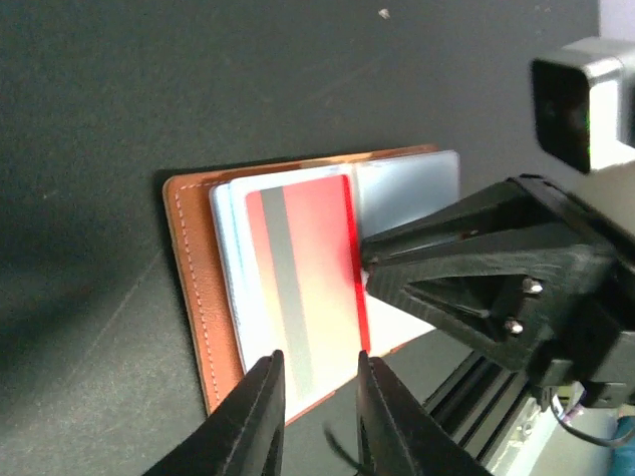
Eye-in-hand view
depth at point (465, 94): 264 mm
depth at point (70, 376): 109 mm
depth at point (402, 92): 214 mm
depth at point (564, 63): 137 mm
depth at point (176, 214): 125 mm
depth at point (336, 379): 172 mm
